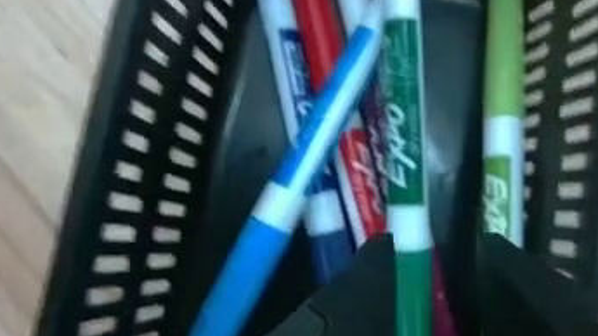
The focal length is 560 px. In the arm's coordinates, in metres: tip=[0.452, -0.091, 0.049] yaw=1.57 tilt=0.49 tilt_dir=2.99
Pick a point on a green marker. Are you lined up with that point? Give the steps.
Green marker: at (401, 80)
Going straight down, the gripper lands at: (415, 246)
Error right in the image: about -0.004 m
Error up in the image: about 0.041 m
Image right, in the arm's axes = (cos(yaw), sin(yaw)) = (cos(1.57), sin(1.57)) = (0.001, 1.000)
Image up, in the arm's axes = (-sin(yaw), cos(yaw)) = (-1.000, 0.001)
Move = error right * image right + error up * image up = -0.004 * (0.001, 1.000) + 0.041 * (-1.000, 0.001) = (-0.041, -0.004) m
Goal = tip + move = (0.452, -0.091) + (-0.041, -0.004) = (0.411, -0.095) m
Distance to move = sqrt((-0.041)^2 + (-0.004)^2) = 0.041 m
Lined up (within 0.02 m)? 0.041 >= 0.02, so no
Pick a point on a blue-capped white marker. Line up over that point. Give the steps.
Blue-capped white marker: at (278, 212)
Going straight down, the gripper lands at: (415, 246)
Error right in the image: about -0.035 m
Error up in the image: about 0.008 m
Image right, in the arm's axes = (cos(yaw), sin(yaw)) = (cos(1.57), sin(1.57)) = (0.001, 1.000)
Image up, in the arm's axes = (-sin(yaw), cos(yaw)) = (-1.000, 0.001)
Move = error right * image right + error up * image up = -0.035 * (0.001, 1.000) + 0.008 * (-1.000, 0.001) = (-0.008, -0.035) m
Goal = tip + move = (0.452, -0.091) + (-0.008, -0.035) = (0.444, -0.126) m
Distance to move = sqrt((-0.008)^2 + (-0.035)^2) = 0.036 m
Lined up to begin with (within 0.02 m)? 0.036 >= 0.02, so no
